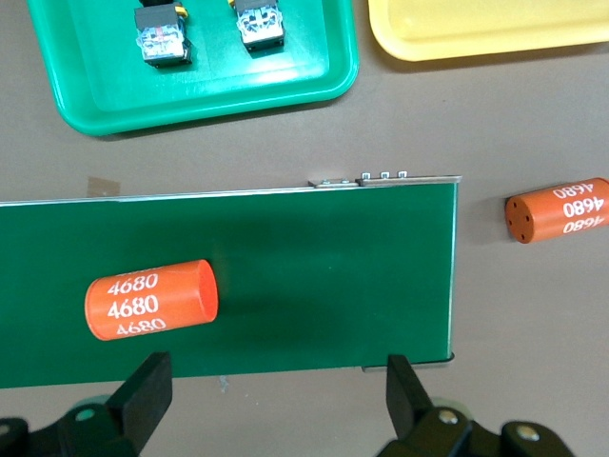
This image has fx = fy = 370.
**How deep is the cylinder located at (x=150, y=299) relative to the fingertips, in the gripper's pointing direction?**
Approximately 69 mm

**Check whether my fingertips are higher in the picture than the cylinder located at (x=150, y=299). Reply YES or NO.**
NO

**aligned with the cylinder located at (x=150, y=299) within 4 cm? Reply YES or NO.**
NO

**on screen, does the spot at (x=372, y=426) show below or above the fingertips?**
Below

